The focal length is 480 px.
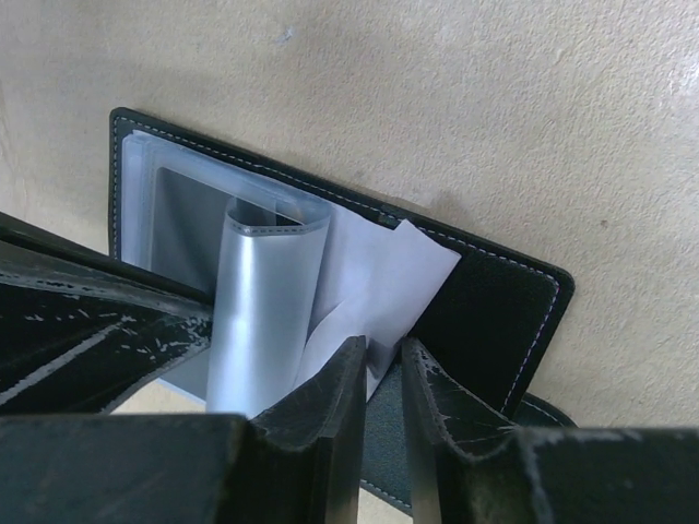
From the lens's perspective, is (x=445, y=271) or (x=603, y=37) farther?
(x=445, y=271)

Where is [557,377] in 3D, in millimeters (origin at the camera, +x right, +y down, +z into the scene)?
(61, 34, 134)

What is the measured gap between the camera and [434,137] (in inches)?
5.03

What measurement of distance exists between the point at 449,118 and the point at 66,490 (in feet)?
0.380

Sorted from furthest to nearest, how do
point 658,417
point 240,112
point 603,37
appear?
point 240,112
point 658,417
point 603,37

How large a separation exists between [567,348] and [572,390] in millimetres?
14

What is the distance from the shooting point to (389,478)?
0.170m

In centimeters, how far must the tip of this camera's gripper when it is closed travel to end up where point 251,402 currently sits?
4.5

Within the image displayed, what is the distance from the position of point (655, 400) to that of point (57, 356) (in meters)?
0.157

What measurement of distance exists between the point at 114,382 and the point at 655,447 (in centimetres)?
13.8

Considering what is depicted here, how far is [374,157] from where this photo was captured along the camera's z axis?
0.450 ft

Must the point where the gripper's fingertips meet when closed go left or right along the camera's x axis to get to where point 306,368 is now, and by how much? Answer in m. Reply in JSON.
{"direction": "left", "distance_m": 0.025}

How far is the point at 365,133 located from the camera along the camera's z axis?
0.136 m

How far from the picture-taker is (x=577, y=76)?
0.355 feet

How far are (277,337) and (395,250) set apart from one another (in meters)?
0.045

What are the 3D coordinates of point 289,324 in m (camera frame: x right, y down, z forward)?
(-0.018, 0.019, 0.145)

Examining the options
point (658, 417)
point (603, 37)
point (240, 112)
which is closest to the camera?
point (603, 37)

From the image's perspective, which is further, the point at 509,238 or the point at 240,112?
the point at 240,112

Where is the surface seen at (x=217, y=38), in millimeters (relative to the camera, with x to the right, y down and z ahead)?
(-39, -67, 147)

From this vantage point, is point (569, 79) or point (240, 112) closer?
point (569, 79)

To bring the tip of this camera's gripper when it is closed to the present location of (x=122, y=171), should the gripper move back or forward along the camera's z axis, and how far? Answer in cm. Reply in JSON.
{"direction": "forward", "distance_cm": 2.7}

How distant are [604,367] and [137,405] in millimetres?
204

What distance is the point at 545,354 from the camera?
13.3 cm

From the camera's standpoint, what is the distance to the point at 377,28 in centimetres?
12.5

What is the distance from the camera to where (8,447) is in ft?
0.111

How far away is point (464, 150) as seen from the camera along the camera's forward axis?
0.125m

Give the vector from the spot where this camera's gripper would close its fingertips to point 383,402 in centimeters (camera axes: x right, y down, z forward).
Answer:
(0.1, 1.8, 0.9)
